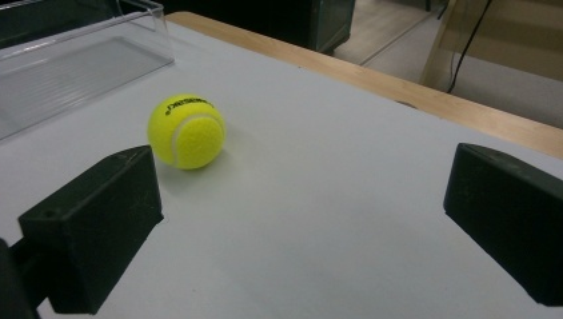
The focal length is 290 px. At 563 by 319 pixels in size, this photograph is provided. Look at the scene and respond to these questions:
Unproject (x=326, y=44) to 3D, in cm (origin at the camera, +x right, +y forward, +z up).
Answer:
(28.5, 184.1, 73.0)

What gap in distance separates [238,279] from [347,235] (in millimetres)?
88

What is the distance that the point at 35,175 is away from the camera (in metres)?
0.267

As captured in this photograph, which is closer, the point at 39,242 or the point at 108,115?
the point at 39,242

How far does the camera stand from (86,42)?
31.8 cm

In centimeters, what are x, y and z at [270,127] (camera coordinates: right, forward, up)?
(-1.3, 32.3, 3.6)

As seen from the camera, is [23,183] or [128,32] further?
[128,32]

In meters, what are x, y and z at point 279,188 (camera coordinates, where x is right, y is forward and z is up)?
(-0.002, 0.260, -0.026)

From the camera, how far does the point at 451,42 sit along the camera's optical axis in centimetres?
133.7

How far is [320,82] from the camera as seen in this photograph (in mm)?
395

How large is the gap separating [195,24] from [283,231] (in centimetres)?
53.8

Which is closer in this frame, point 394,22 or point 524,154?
point 524,154

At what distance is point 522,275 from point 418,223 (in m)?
0.175

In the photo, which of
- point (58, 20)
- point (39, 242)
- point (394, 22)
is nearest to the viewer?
point (39, 242)

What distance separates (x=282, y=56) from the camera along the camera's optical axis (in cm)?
49.7

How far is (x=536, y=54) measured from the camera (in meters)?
1.165

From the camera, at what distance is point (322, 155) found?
0.956ft

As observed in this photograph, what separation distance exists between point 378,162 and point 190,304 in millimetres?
203

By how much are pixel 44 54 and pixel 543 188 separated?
15.69 inches

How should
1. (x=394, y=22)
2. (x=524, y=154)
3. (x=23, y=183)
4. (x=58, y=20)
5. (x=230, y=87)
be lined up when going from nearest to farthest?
(x=23, y=183), (x=524, y=154), (x=230, y=87), (x=58, y=20), (x=394, y=22)

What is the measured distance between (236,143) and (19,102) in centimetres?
24.7

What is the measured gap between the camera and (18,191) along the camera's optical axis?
254mm

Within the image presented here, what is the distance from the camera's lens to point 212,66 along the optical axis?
0.424 meters
